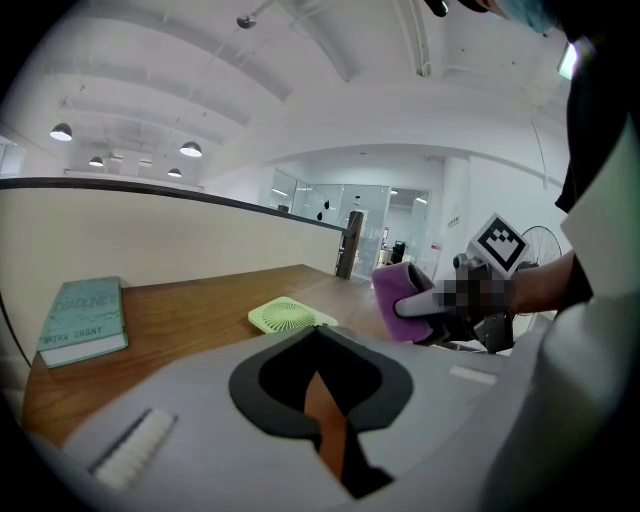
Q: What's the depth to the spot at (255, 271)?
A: 2.1 ft.
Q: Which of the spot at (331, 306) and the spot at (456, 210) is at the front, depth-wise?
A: The spot at (331, 306).
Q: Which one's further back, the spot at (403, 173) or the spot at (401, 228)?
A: The spot at (401, 228).
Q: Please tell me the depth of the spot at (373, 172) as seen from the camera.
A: 11.9 ft.
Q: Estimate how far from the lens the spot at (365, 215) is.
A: 12.6 ft.
